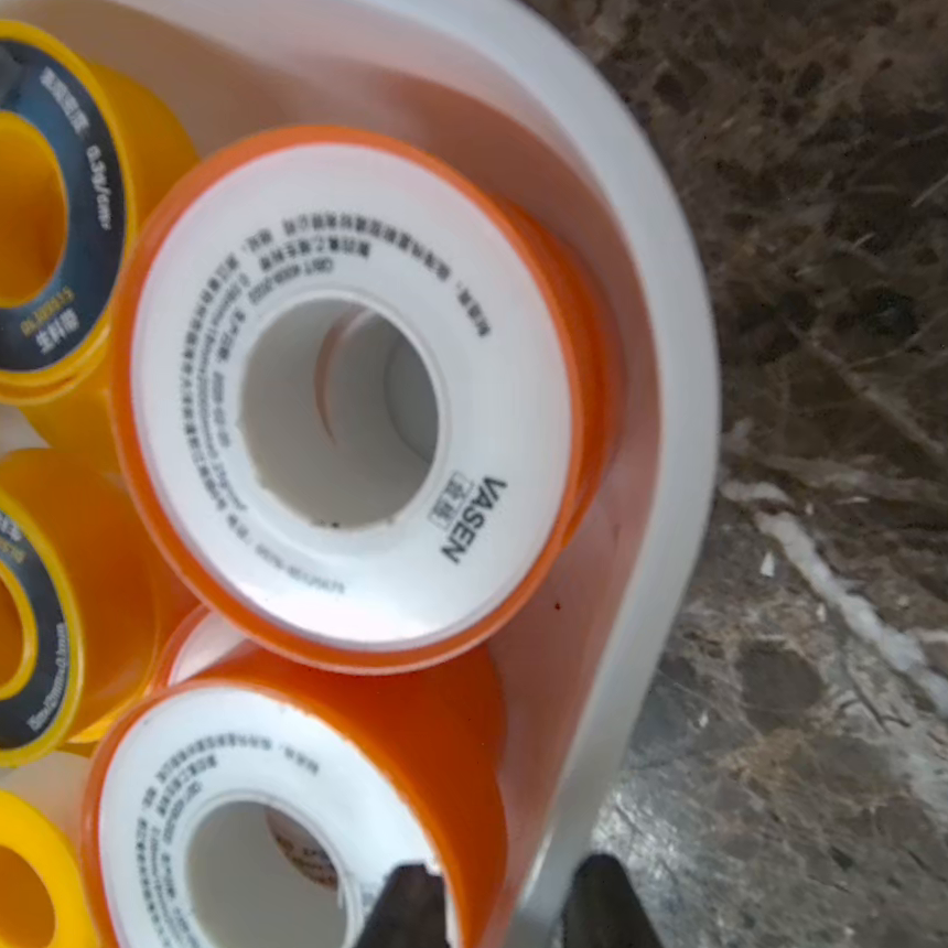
1. If you nudge a selection box from the sealing tape spool at (443, 408) to the yellow spool at (24, 596) on this image using arrow keys, do you press left or right?
left
2. If a card slides sideways across the lens and the sealing tape spool at (443, 408) is still visible after the orange-white spool at (281, 779) is hidden, which side did the card come from, right or left?
left
3. If y increases upward from the bottom of the image, is the y of the sealing tape spool at (443, 408) minus the y of the yellow spool at (24, 596) negative or positive?
positive
4. In image pixels, stepping by dx = x of the orange-white spool at (281, 779) minus x of the yellow spool at (24, 596) moves you which way, right or left?
right
